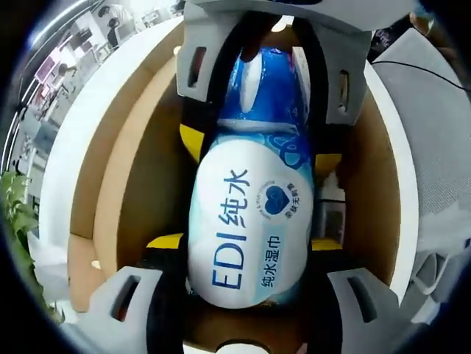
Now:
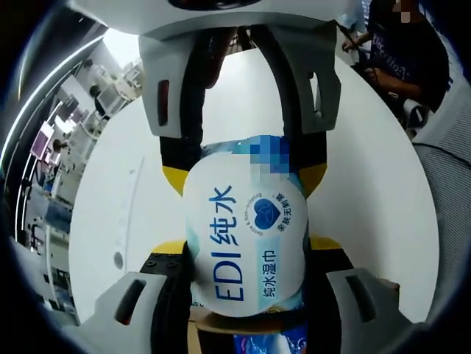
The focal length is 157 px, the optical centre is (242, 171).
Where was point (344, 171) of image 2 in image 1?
hidden
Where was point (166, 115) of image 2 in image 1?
moved
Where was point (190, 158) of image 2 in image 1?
moved
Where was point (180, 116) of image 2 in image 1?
moved
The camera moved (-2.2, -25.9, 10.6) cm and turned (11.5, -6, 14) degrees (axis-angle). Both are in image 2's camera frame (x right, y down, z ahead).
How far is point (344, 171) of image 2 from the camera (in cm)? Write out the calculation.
Match in image 1: hidden, so can't triangulate
Depth ≈ 17.9 cm
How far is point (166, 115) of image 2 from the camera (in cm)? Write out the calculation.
Match in image 1: it moved, so can't triangulate
Depth ≈ 8.0 cm
